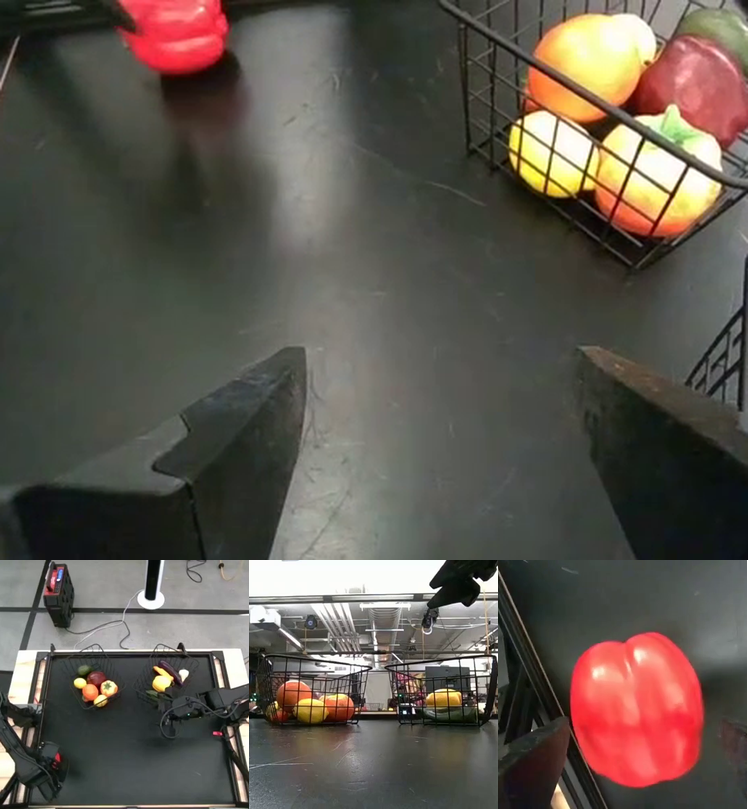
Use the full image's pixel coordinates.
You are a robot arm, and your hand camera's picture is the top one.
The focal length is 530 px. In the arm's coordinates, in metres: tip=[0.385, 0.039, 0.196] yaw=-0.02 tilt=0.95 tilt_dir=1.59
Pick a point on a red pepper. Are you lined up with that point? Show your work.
Red pepper: pixel (176, 32)
Spot straight below the gripper: (447, 535)
Offset right in the image ≈ -0.202 m
Offset up in the image ≈ 0.365 m
Image right, in the arm's axes = (cos(yaw), sin(yaw)) = (cos(-0.02), sin(-0.02)) = (1.000, -0.020)
Image up, in the arm's axes = (-sin(yaw), cos(yaw)) = (0.020, 1.000)
Move = offset right · image right + offset up · image up = -0.202 · (1.000, -0.020) + 0.365 · (0.020, 1.000) = (-0.195, 0.369) m
New position = tip + move = (0.385, 0.039) + (-0.195, 0.369) = (0.190, 0.408) m
Length of the move = √((-0.195)² + 0.369²) = 0.417 m
Lined up (within 0.02 m)? 0.417 ≥ 0.02, so no
